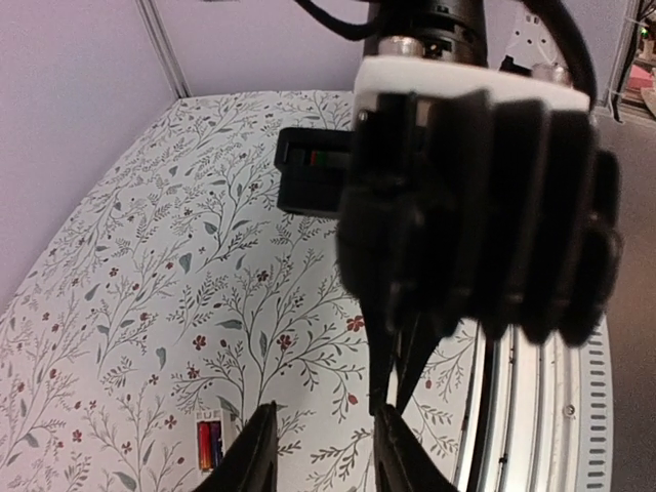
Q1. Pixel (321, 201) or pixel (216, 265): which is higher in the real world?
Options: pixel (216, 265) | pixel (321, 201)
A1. pixel (321, 201)

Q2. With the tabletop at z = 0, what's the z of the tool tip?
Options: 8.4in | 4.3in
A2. 8.4in

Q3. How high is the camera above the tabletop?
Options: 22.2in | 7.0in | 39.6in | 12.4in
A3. 12.4in

